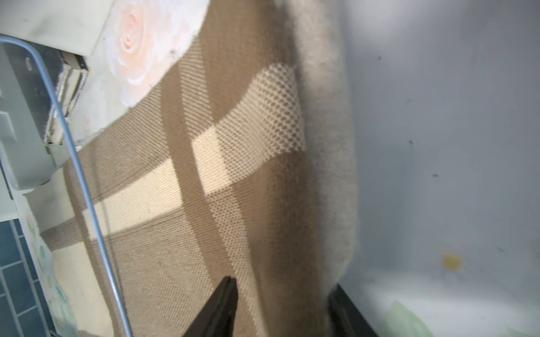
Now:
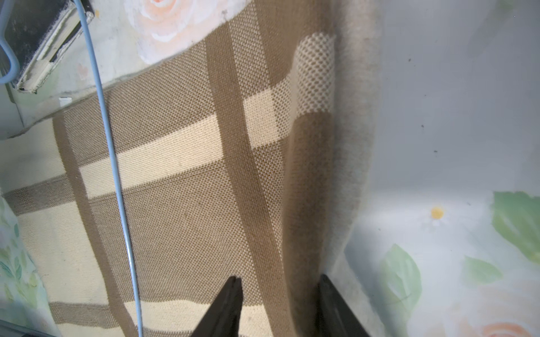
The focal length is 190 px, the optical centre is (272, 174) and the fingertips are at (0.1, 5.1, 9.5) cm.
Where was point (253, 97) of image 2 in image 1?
[199, 137]
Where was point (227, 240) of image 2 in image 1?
[199, 293]
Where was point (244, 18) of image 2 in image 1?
[191, 54]
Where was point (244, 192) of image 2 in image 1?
[206, 242]
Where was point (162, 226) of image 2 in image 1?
[143, 272]
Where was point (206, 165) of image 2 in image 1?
[169, 213]
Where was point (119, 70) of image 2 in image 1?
[109, 116]
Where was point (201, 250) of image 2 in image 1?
[179, 300]
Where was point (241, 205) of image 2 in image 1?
[206, 256]
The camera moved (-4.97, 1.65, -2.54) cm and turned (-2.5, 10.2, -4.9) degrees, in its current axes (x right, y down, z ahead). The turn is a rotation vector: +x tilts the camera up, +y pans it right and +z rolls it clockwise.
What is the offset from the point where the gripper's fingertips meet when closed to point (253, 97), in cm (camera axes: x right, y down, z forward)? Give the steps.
Same point in image 1: (199, 137)
Lens distortion: small
Corrected for the turn = (199, 137) rotated by (2.5, -10.2, 4.9) degrees = (160, 116)
Shift in x = 160 - 253 = -93 px
Pixels from centre = 160 - 272 = -112 px
Depth = (focal length · move right - pixels from centre · move ahead) / shift = (190 · (-4.97) - (-112) · (-2.54)) / (-93) = (-944.3 - 284.48) / (-93) = -1228.78 / (-93) = 13.2 cm
Right of the camera ≈ -1.3 cm
Down from the camera ≈ -5.0 cm
Offset = (right, down, depth) - fingertips = (-1.3, -5.0, 13.2) - (0.1, 5.1, 9.5) = (-1.4, -10.1, 3.7) cm
If I closed now, would that point be between the fingertips? no
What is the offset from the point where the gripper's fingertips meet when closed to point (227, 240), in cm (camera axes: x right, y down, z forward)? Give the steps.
Same point in image 1: (199, 293)
Lens distortion: small
Corrected for the turn = (199, 293) rotated by (2.5, -10.2, 4.9) degrees = (149, 284)
Shift in x = 149 - 227 = -78 px
Pixels from centre = 149 - 272 = -123 px
Depth = (focal length · move right - pixels from centre · move ahead) / shift = (190 · (-4.97) - (-123) · (-2.54)) / (-78) = (-944.3 - 312.42) / (-78) = -1256.72 / (-78) = 16.1 cm
Right of the camera ≈ -3.8 cm
Down from the camera ≈ 5.3 cm
Offset = (right, down, depth) - fingertips = (-3.8, 5.3, 16.1) - (0.1, 5.1, 9.5) = (-3.9, 0.2, 6.6) cm
If I closed now, would that point be between the fingertips? no
